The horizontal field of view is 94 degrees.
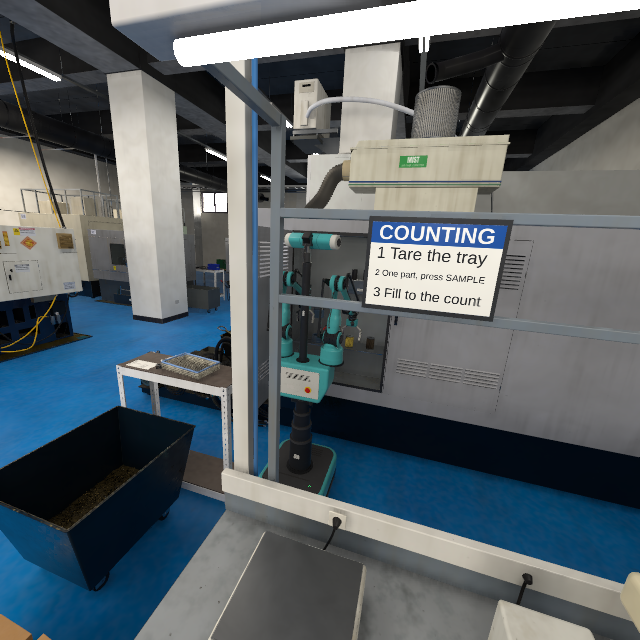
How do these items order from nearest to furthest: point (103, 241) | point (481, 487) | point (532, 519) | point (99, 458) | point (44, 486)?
1. point (44, 486)
2. point (99, 458)
3. point (532, 519)
4. point (481, 487)
5. point (103, 241)

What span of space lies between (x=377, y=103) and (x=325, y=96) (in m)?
1.13

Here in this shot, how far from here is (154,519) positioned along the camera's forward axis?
5.963 ft

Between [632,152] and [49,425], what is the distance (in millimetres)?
9228

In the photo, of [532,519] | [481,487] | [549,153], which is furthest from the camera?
[549,153]

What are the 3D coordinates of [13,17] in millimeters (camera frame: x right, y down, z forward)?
(-4131, -4077, 4004)

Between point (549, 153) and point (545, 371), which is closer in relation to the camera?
point (545, 371)

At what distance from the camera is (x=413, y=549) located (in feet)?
2.93

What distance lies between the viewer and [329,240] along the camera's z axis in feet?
5.59

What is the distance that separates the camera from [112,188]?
41.612 feet

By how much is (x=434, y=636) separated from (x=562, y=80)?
28.601 ft

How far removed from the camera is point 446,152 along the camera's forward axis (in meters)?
2.38

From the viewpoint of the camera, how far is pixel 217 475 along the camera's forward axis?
2.25 m

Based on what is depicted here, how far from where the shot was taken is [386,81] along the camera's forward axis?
422.2 centimetres

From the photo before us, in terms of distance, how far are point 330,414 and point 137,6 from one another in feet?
9.18

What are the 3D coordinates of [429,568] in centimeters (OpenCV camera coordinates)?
(33.7, 76.4, 91.4)

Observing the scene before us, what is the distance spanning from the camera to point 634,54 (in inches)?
189.11

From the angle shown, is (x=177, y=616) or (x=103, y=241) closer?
(x=177, y=616)

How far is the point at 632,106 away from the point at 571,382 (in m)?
6.54

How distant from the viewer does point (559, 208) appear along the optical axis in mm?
4613

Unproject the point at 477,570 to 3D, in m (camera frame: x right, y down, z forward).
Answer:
(0.449, 0.714, 0.847)

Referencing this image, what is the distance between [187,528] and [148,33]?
2.40m
